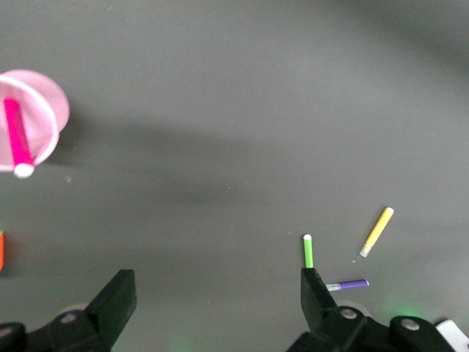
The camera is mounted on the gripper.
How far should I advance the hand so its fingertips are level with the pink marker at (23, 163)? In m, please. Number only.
0.107
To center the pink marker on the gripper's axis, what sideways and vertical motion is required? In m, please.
left: 0.191 and up: 0.068
